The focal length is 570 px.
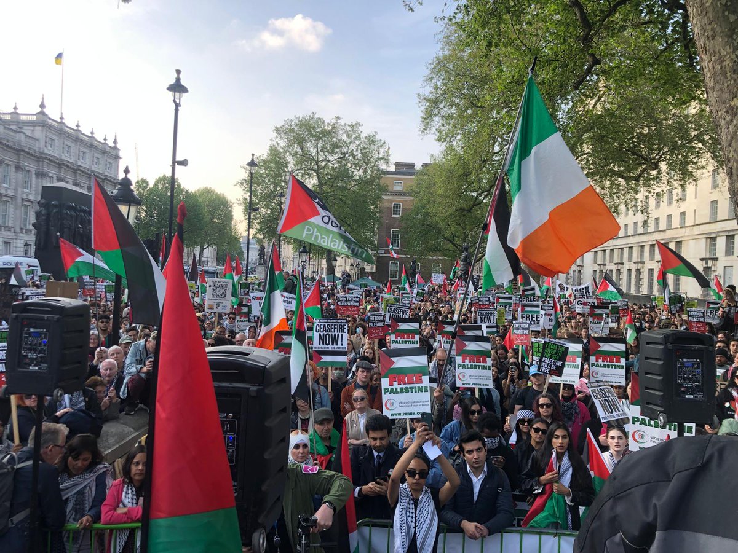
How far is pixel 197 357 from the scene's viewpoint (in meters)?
2.52

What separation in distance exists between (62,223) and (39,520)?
50.0ft

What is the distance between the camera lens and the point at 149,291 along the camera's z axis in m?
5.36

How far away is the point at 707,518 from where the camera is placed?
1.01 metres

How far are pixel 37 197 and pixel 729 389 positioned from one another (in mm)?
76154

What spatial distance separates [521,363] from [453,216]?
2845 cm

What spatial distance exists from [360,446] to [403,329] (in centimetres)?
456

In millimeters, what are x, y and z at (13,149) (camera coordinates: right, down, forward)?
(-39192, -14082, 63250)

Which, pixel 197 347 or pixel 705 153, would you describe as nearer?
pixel 197 347

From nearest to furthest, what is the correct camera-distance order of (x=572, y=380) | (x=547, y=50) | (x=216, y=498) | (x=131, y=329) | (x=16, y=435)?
(x=216, y=498) → (x=16, y=435) → (x=572, y=380) → (x=131, y=329) → (x=547, y=50)

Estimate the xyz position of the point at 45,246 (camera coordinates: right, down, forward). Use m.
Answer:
(-9.22, -0.87, 16.31)

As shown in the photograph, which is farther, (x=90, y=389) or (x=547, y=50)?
(x=547, y=50)

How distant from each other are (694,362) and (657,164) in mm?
27617

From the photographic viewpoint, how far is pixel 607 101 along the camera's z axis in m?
25.0

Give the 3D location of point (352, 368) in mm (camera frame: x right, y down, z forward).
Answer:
(-287, 1627, 10078)

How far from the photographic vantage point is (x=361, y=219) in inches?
2074

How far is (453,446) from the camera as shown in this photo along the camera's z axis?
19.8 feet

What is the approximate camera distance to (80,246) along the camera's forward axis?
1772 cm

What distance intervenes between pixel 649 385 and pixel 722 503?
9.22ft

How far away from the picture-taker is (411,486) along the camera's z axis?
4.26m

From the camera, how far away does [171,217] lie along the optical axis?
461 inches

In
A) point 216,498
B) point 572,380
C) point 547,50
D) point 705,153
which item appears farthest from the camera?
point 705,153
